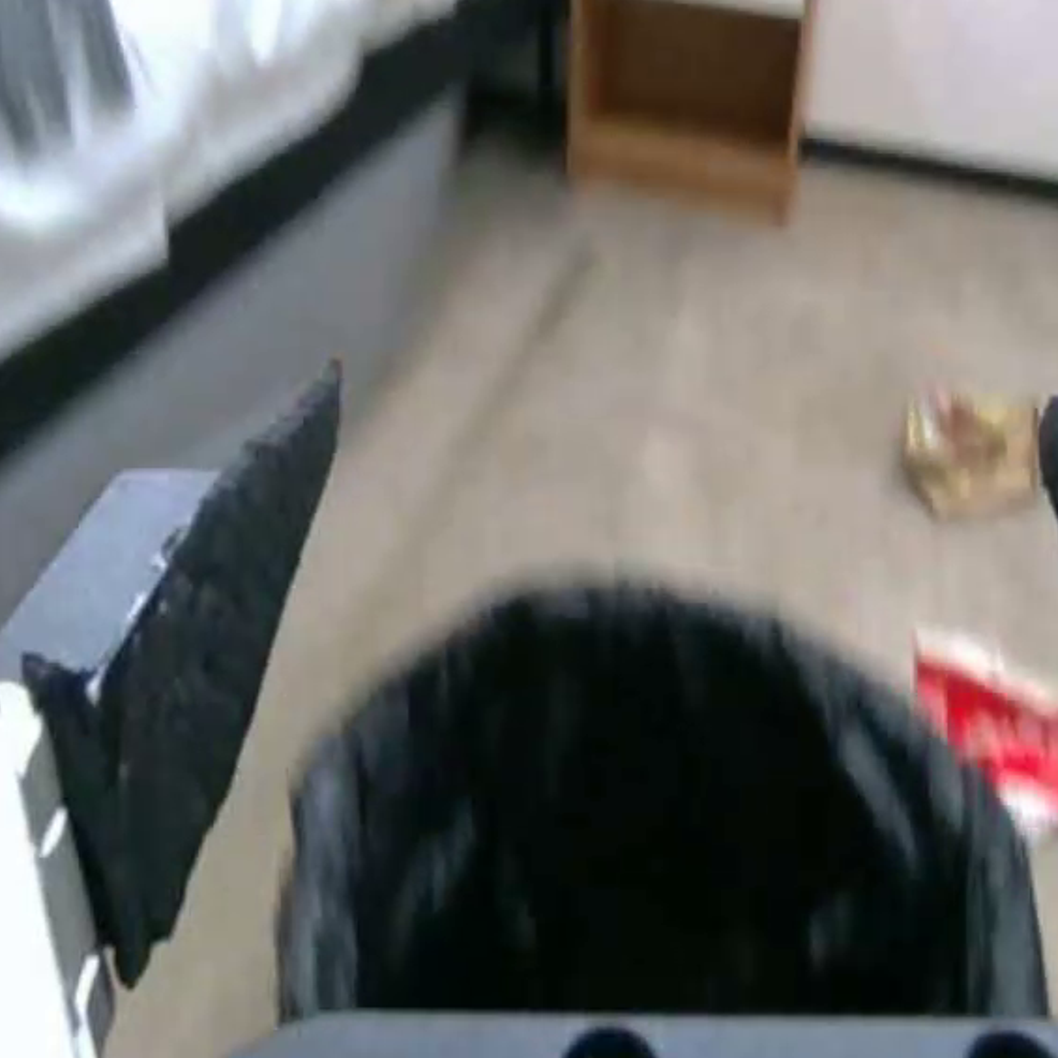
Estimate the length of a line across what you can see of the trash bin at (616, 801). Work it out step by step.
True span ≈ 26.2 cm
Edges: (294, 803), (994, 799)
Span in pixels = √((994 - 294)² + (803 - 799)²) = 700 px
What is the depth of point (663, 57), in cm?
182.1
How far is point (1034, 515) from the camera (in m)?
1.006
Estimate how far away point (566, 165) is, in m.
1.631
